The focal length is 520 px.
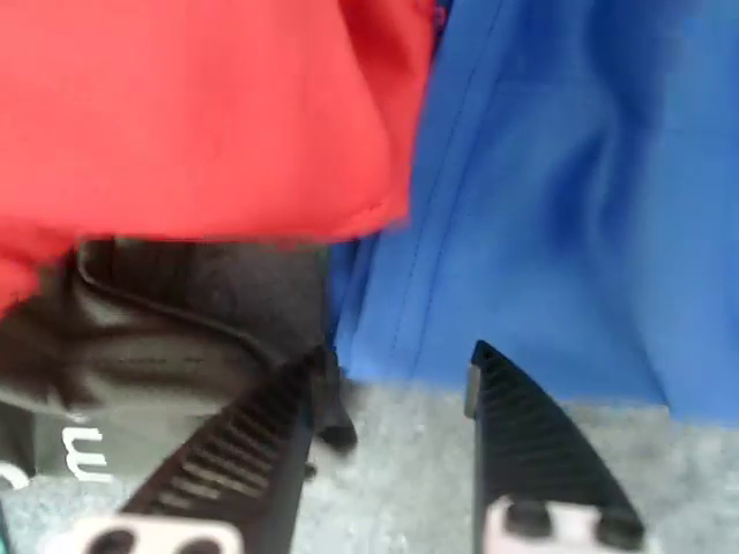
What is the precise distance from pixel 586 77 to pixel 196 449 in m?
0.114

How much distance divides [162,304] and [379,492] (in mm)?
94

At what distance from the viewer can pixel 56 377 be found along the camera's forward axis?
5.49 inches

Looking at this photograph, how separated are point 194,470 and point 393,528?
117mm

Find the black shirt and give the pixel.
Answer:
(173,312)

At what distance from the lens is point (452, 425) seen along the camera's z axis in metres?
0.165

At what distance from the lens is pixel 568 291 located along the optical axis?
0.135m

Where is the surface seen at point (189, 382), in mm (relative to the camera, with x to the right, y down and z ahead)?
(-48, 28, 141)

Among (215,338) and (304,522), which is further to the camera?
(304,522)

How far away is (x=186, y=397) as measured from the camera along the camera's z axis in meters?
0.140

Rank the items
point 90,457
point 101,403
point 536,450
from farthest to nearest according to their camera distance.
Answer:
point 90,457 → point 101,403 → point 536,450

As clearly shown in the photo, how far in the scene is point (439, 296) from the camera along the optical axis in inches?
5.31

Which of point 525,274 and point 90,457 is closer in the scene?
point 525,274

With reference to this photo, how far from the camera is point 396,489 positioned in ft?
0.579

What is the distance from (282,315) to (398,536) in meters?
0.094

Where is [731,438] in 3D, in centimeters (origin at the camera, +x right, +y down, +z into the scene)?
(11.8, 5.1, 16.8)

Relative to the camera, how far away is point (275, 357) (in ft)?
0.502

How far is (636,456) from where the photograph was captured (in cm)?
17.1

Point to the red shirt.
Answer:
(196,115)
